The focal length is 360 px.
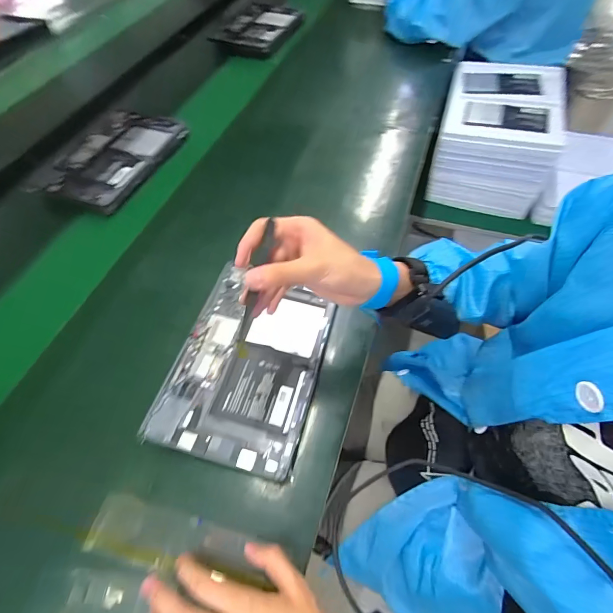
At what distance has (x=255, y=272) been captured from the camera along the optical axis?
0.304 metres

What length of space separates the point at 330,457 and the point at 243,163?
54.0 cm

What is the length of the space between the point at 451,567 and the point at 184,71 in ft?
4.206

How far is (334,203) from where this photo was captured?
0.666m

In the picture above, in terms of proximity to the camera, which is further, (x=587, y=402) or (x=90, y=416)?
(x=90, y=416)

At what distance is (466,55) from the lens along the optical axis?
920mm

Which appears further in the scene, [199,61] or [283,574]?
[199,61]

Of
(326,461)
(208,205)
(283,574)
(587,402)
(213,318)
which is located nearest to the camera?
(587,402)

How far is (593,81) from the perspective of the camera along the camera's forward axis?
4.382ft

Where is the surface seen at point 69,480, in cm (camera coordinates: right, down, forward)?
(-24.8, 18.3, 37.7)

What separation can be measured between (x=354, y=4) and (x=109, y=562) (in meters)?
1.384

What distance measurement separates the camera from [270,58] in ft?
2.979

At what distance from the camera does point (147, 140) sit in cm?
68.2

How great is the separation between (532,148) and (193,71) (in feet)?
3.030

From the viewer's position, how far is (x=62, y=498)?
0.369m

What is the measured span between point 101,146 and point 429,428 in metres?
0.737

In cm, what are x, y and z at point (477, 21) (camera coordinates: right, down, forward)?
(40.5, -67.6, 85.3)

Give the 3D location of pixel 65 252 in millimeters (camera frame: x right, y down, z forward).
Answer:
(-371, -83, 554)

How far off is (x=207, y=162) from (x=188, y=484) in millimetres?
529

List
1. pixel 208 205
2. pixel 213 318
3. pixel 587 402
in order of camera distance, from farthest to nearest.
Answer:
pixel 208 205
pixel 213 318
pixel 587 402

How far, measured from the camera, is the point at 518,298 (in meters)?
0.401

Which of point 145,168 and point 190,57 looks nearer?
point 145,168

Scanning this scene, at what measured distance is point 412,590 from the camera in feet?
1.480
